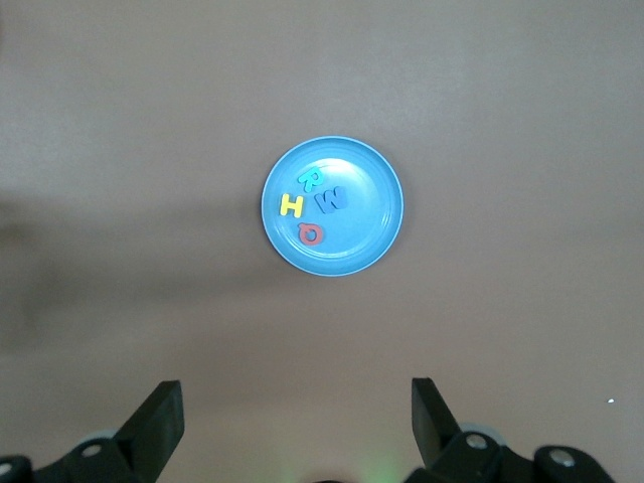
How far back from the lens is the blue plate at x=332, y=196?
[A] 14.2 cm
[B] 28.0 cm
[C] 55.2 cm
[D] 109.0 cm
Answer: C
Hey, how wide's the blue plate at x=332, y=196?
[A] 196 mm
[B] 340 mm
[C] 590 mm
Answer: A
